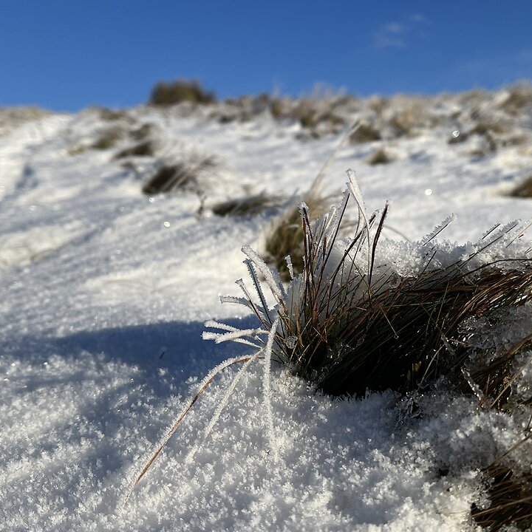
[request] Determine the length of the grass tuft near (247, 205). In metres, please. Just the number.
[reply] 0.24
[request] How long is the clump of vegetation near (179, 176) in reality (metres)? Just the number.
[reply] 0.34
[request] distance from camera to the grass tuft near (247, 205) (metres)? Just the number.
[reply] 2.14
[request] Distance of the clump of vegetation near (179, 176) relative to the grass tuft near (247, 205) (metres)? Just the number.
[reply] 0.65
